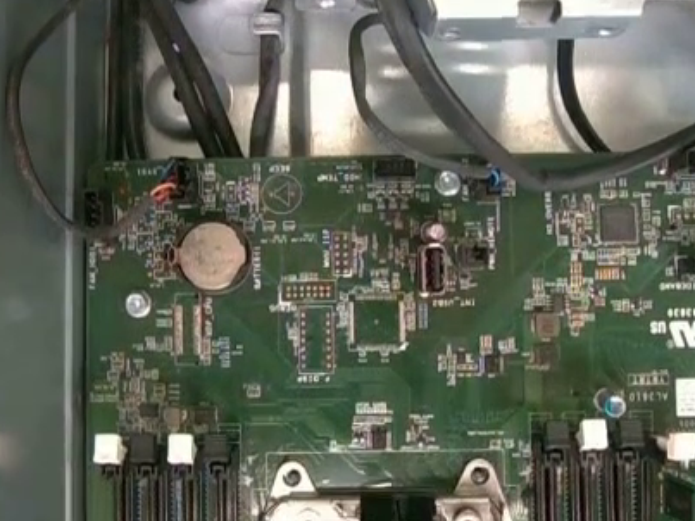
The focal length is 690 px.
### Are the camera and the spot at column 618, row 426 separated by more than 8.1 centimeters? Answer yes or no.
Yes.

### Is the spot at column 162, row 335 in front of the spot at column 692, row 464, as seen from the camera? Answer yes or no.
No.

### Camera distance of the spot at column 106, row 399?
About 20.7 centimeters.

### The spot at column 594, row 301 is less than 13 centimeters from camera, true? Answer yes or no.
No.

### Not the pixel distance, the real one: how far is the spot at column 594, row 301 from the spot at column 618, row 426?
About 3.8 centimeters.

